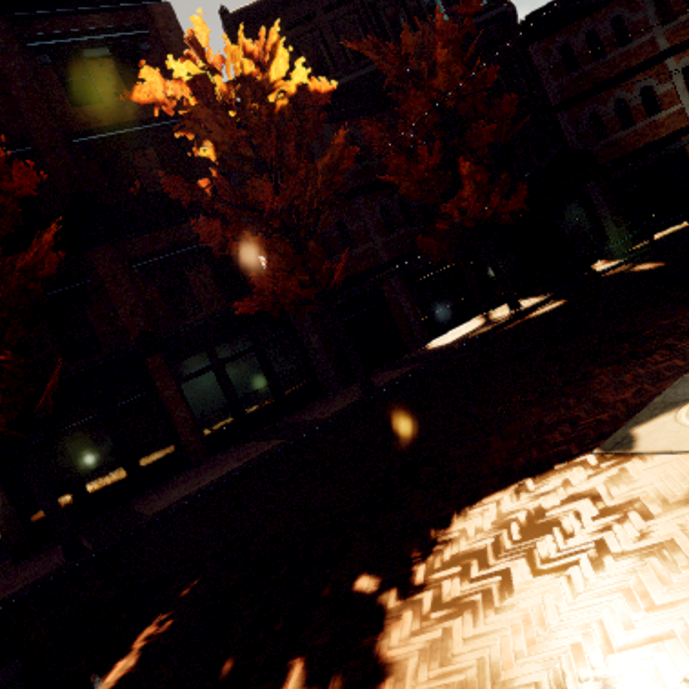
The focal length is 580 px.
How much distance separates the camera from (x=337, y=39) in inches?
889

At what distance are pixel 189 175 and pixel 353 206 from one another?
574 centimetres

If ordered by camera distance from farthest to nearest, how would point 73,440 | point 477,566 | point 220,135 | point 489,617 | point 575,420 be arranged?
point 73,440
point 220,135
point 575,420
point 477,566
point 489,617

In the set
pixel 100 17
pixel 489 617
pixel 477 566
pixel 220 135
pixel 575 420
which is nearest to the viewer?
pixel 489 617

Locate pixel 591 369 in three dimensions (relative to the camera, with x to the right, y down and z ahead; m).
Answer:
(3.96, 0.41, 9.38)

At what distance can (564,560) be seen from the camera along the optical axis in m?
4.55

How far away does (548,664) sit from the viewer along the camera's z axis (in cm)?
356

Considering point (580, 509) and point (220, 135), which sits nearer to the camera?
point (580, 509)

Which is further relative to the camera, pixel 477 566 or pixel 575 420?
pixel 575 420

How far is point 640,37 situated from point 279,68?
607 inches

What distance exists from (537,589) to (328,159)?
41.2 feet

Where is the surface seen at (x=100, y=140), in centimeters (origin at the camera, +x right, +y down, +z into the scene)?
(-737, -615, 1758)

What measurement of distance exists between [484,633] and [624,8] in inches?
977

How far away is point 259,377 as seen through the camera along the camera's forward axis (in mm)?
18691

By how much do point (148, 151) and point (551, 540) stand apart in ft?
56.7

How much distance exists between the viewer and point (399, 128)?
19044mm

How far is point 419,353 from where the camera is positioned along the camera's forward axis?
20.0 m

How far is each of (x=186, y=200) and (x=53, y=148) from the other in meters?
4.90

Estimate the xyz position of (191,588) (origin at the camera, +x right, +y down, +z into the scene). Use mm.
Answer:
(-2027, 3226, 7640)

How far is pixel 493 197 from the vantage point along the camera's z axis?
1829cm

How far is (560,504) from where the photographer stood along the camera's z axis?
5472 mm

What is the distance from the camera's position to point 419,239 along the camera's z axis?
20272 millimetres

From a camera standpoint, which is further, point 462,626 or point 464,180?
point 464,180
